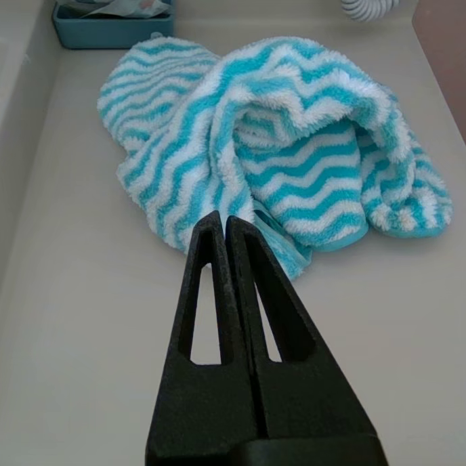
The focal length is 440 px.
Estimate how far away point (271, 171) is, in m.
0.290
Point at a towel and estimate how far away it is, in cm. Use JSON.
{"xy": [276, 136], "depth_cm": 27.0}
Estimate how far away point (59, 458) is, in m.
0.248
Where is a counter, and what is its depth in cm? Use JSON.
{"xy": [86, 339], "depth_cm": 28.4}
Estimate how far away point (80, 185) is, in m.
0.344
